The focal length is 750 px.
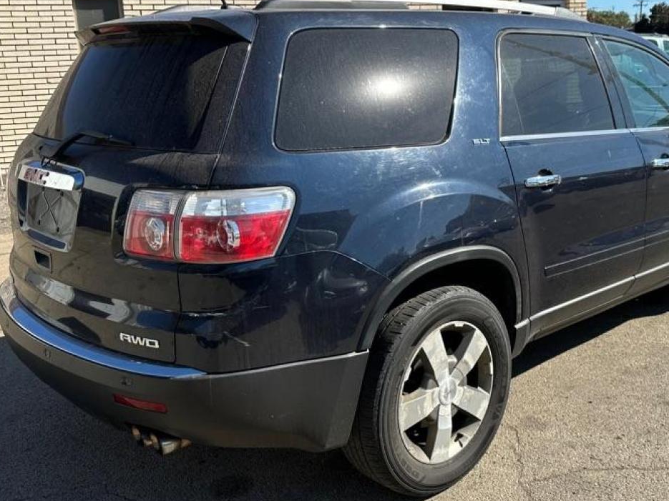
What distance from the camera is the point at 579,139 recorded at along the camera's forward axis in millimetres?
3433

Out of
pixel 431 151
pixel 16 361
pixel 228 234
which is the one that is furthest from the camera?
pixel 16 361

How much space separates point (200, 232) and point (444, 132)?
1.07 m

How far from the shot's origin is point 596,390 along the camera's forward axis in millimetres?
3764

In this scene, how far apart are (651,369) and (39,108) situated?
347 inches

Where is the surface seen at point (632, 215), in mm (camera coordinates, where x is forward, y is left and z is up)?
(3679, -1502, 176)

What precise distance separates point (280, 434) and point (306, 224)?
0.73m

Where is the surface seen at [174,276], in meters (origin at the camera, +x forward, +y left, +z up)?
(2.40, 0.50, -0.08)

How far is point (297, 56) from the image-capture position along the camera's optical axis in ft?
8.53

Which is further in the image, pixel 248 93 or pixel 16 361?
pixel 16 361

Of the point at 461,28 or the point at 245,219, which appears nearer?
the point at 245,219

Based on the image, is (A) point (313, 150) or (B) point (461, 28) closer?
(A) point (313, 150)

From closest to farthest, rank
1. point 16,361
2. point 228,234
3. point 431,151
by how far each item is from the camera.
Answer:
point 228,234, point 431,151, point 16,361

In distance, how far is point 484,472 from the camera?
3113 mm

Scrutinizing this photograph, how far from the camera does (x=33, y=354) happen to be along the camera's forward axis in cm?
296

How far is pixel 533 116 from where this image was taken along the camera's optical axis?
3270 mm

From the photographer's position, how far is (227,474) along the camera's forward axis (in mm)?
3242

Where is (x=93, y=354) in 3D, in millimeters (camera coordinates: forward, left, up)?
(2675, 827, -356)

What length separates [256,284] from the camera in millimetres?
2391

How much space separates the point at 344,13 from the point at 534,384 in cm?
219

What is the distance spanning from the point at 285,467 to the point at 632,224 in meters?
2.06

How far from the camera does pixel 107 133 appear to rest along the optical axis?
2.80m

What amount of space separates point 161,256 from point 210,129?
0.44 metres
